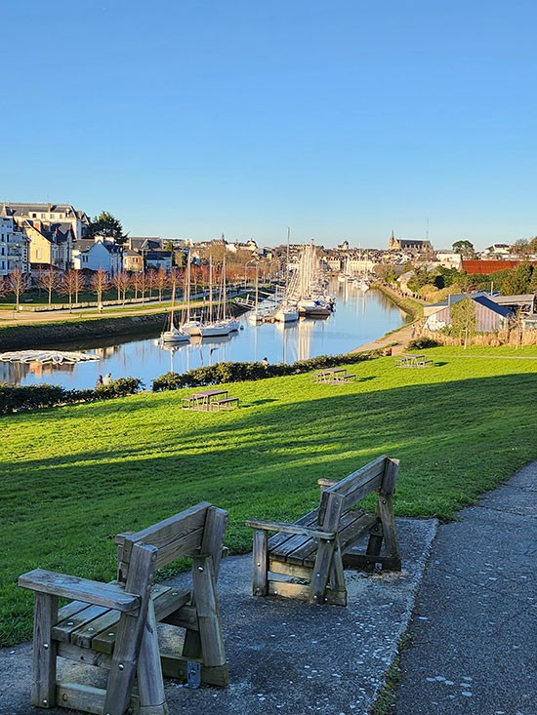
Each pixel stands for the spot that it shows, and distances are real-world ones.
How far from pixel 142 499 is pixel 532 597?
7843 millimetres

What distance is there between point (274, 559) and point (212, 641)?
1.70 meters

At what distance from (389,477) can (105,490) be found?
910 cm

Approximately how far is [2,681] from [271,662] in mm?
1772

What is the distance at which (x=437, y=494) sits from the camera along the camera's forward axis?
10.5m

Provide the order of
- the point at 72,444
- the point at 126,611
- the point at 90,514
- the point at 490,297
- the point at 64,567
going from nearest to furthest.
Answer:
the point at 126,611 < the point at 64,567 < the point at 90,514 < the point at 72,444 < the point at 490,297

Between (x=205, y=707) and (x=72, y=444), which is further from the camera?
(x=72, y=444)

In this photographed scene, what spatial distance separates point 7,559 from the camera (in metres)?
9.33

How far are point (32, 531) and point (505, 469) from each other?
7.56 metres

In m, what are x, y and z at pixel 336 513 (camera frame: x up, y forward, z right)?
(-1.27, 6.22, 0.55)

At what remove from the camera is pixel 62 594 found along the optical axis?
436 centimetres

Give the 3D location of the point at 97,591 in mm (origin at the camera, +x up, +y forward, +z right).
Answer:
(-1321, 4324, -966)

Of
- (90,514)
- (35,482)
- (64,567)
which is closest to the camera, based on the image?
(64,567)

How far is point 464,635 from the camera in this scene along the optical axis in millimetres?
5926

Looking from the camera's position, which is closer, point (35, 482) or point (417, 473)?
point (417, 473)

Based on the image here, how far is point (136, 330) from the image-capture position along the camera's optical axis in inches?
2990

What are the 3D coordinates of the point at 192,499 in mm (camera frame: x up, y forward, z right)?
(-2302, 12391, -1222)

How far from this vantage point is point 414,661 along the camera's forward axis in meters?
5.45

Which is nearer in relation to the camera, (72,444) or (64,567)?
(64,567)

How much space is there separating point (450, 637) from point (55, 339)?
60.1m

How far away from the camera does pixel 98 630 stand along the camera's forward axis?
448 cm

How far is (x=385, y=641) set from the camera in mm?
5668

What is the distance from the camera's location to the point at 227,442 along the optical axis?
20.5 meters
